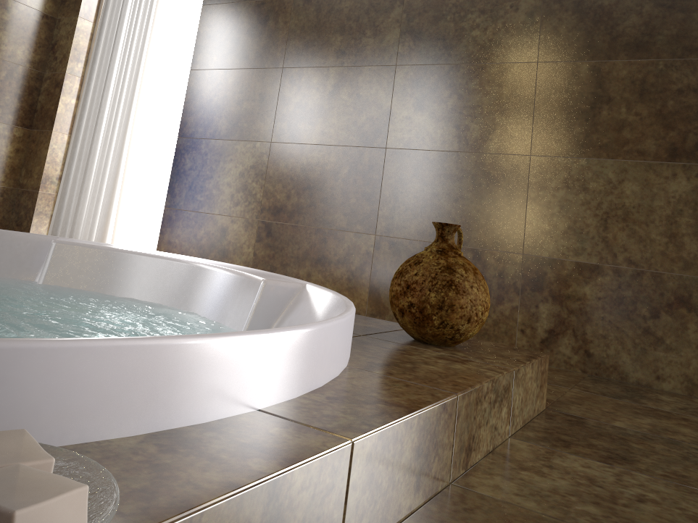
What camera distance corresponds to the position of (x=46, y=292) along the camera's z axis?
5.75 ft

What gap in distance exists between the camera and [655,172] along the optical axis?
208 centimetres

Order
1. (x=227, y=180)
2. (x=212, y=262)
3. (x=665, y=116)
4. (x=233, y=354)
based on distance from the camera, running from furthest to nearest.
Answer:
(x=227, y=180) → (x=665, y=116) → (x=212, y=262) → (x=233, y=354)

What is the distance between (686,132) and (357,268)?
1.30 metres

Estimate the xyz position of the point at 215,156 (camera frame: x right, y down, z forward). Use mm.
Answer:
(-644, -496, 2985)

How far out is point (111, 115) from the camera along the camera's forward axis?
3285mm

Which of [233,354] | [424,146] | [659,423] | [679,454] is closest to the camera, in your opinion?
[233,354]

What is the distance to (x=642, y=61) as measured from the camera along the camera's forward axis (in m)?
2.09

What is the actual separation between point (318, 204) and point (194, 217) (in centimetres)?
69

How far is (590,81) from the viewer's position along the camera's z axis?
2.17 metres

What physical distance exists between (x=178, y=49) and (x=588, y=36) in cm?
272

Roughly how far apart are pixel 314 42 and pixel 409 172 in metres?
0.79

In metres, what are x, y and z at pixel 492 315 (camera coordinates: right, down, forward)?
(0.51, 0.18, 2.34)

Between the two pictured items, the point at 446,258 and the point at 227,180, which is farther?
the point at 227,180

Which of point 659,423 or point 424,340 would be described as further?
point 659,423

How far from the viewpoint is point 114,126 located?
327 cm

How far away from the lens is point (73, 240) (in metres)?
1.99

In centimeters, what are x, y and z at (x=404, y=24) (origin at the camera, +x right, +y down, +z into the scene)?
(24, -99, 253)

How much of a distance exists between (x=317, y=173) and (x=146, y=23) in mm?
1405

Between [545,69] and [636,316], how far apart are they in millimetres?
902

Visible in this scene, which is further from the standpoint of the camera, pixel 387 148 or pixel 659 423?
pixel 387 148

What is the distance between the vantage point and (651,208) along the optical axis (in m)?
2.09

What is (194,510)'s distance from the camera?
1.65 ft
